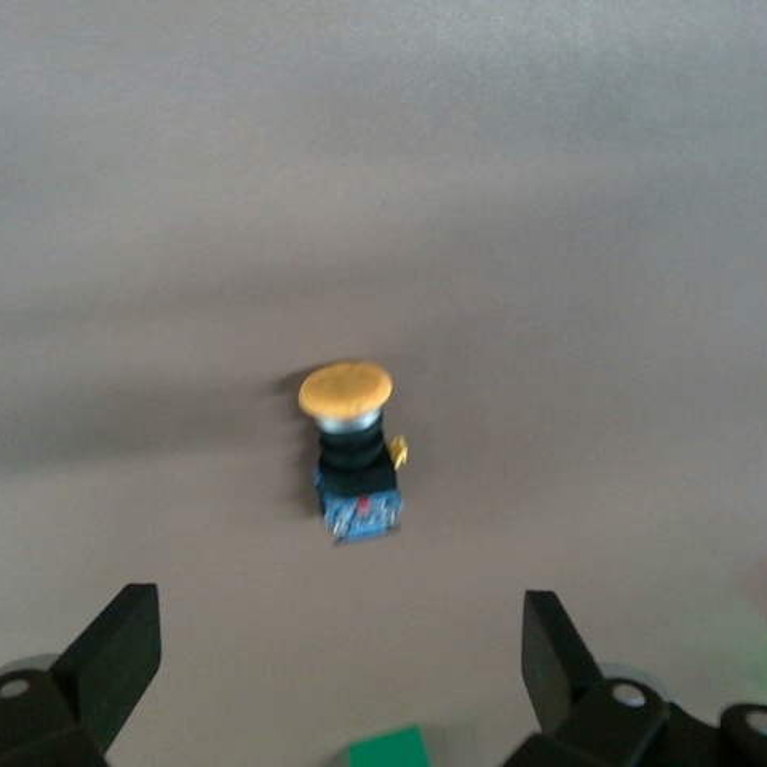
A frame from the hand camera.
tool tip to the button @ (x=350, y=454) (cm): 10
